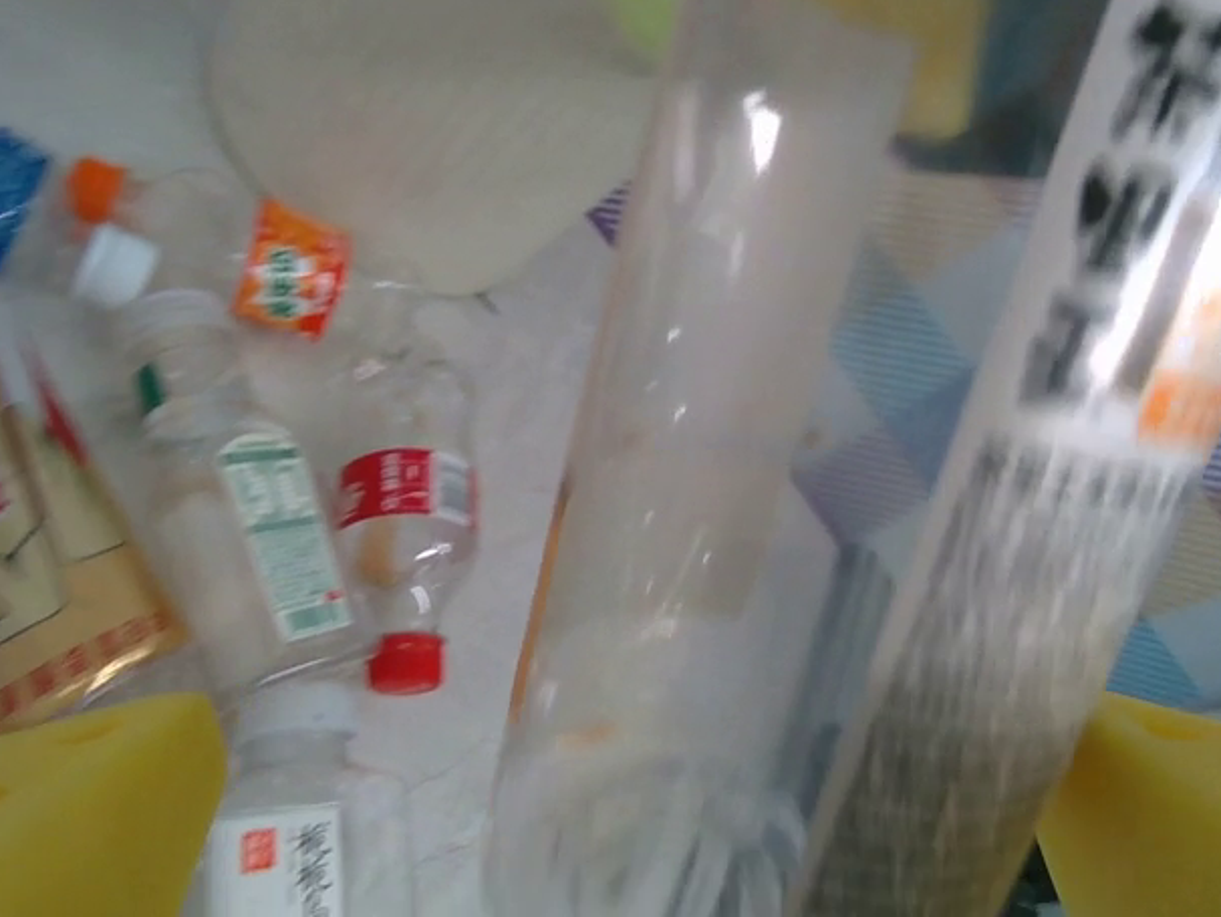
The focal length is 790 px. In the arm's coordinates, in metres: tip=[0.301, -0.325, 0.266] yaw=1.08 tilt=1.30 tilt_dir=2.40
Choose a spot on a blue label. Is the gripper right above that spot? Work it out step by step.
Blue label: at (11, 162)
Spot straight below the gripper: (617, 735)
Offset right in the picture ≈ -0.125 m
Offset up in the picture ≈ 0.213 m
Picture right, in the arm's axes = (cos(yaw), sin(yaw)) = (cos(1.08), sin(1.08)) = (0.471, 0.882)
Picture up, in the arm's axes = (-sin(yaw), cos(yaw)) = (-0.882, 0.471)
Move = offset right · picture right + offset up · picture up = -0.125 · (0.471, 0.882) + 0.213 · (-0.882, 0.471) = (-0.247, -0.010) m
Goal = tip + move = (0.301, -0.325) + (-0.247, -0.010) = (0.054, -0.335) m
Length of the move = √((-0.247)² + (-0.010)²) = 0.247 m
Lined up (within 0.02 m)? 0.247 ≥ 0.02, so no
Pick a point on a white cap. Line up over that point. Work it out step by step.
White cap: at (119, 263)
Spot straight below the gripper: (617, 735)
Offset right in the picture ≈ -0.085 m
Offset up in the picture ≈ 0.216 m
Picture right, in the arm's axes = (cos(yaw), sin(yaw)) = (cos(1.08), sin(1.08)) = (0.471, 0.882)
Picture up, in the arm's axes = (-sin(yaw), cos(yaw)) = (-0.882, 0.471)
Move = offset right · picture right + offset up · picture up = -0.085 · (0.471, 0.882) + 0.216 · (-0.882, 0.471) = (-0.231, 0.027) m
Goal = tip + move = (0.301, -0.325) + (-0.231, 0.027) = (0.070, -0.298) m
Length of the move = √((-0.231)² + 0.027²) = 0.233 m
Already lined up (within 0.02 m)? 0.233 ≥ 0.02, so no
